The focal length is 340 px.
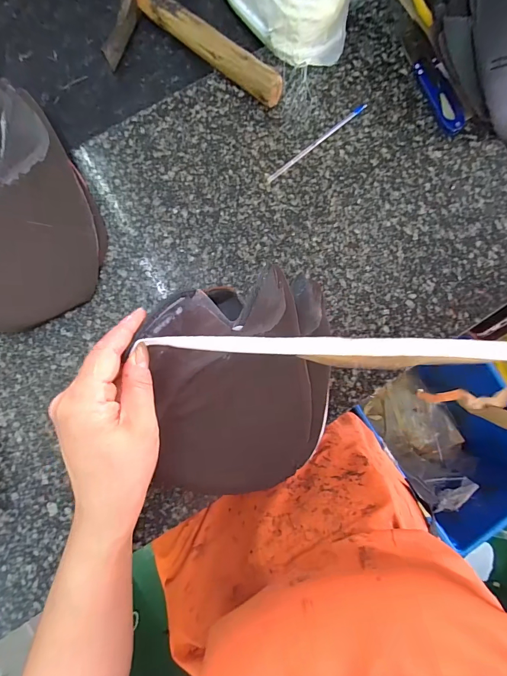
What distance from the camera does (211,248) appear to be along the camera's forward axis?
0.327 meters

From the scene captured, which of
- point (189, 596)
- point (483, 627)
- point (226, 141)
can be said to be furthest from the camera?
point (189, 596)

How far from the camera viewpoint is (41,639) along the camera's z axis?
0.792ft

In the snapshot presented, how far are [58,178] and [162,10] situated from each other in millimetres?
195

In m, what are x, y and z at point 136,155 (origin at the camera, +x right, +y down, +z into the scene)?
(-0.112, -0.174, 0.330)

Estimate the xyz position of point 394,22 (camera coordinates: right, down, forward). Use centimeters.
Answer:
(14.5, -32.4, 35.3)

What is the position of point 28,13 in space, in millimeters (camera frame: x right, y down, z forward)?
(-228, -330, 350)

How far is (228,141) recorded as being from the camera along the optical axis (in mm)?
336

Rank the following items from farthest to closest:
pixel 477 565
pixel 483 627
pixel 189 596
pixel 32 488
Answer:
pixel 477 565, pixel 189 596, pixel 32 488, pixel 483 627

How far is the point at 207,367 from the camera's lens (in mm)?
294

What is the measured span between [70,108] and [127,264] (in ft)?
0.589

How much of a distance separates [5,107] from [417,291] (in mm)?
408

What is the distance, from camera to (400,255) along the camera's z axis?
1.102 ft

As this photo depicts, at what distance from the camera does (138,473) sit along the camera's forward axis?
0.222 metres

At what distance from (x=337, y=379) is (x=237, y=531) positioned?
0.210 m

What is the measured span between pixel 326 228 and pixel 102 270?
0.216m

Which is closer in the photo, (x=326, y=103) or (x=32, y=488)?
(x=32, y=488)

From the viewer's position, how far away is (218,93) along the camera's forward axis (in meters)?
0.338

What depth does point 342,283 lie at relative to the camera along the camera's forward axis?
331mm

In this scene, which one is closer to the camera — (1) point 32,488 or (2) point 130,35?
(1) point 32,488

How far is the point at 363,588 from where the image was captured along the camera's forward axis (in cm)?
23.5

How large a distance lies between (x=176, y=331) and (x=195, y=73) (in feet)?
0.930

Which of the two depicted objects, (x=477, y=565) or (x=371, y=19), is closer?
(x=371, y=19)
